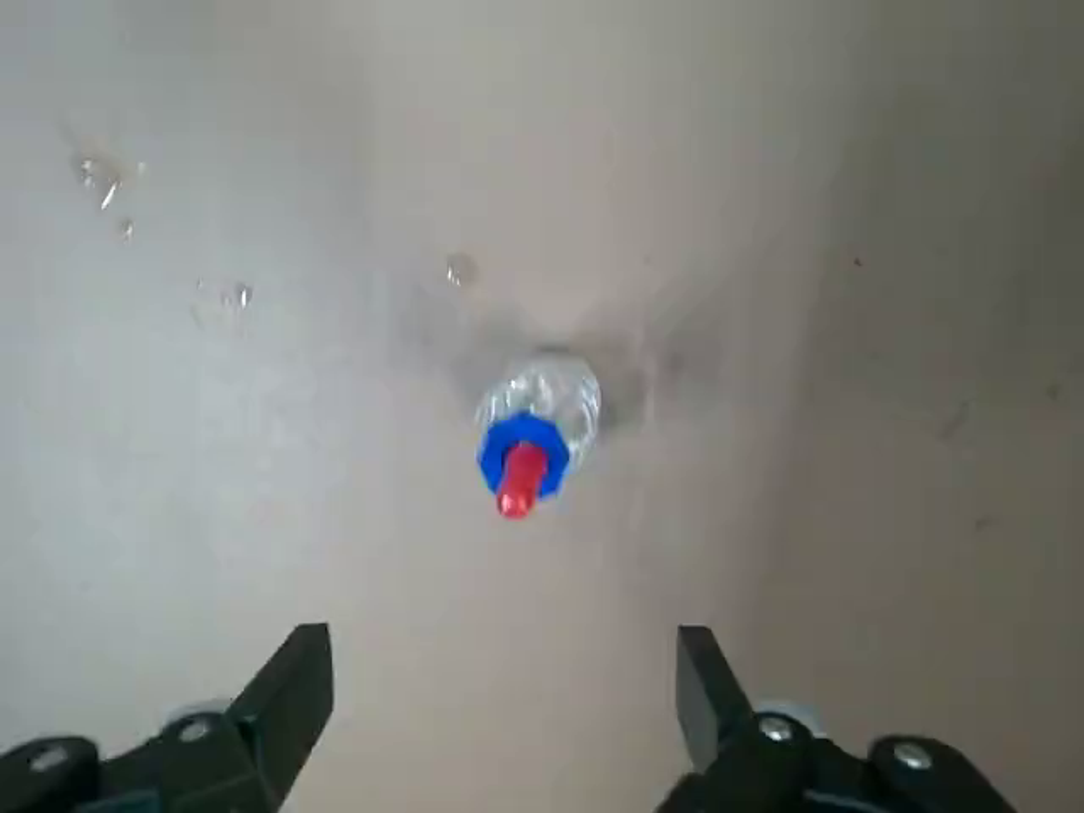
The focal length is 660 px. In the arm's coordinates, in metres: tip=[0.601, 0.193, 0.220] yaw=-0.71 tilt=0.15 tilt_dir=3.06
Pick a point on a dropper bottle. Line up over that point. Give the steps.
Dropper bottle: at (534, 431)
Where the gripper would land: (555, 494)
Error right in the image ≈ -0.008 m
Error up in the image ≈ 0.026 m
Image right, in the arm's axes = (cos(yaw), sin(yaw)) = (cos(-0.71), sin(-0.71)) = (0.758, -0.652)
Image up, in the arm's axes = (-sin(yaw), cos(yaw)) = (0.652, 0.758)
Move = error right × image right + error up × image up = -0.008 × (0.758, -0.652) + 0.026 × (0.652, 0.758) = (0.011, 0.025) m
Goal = tip + move = (0.601, 0.193) + (0.011, 0.025) = (0.612, 0.218) m
Length of the move = √(0.011² + 0.025²) = 0.027 m
Lined up before moving (within 0.02 m)? 0.027 ≥ 0.02, so no
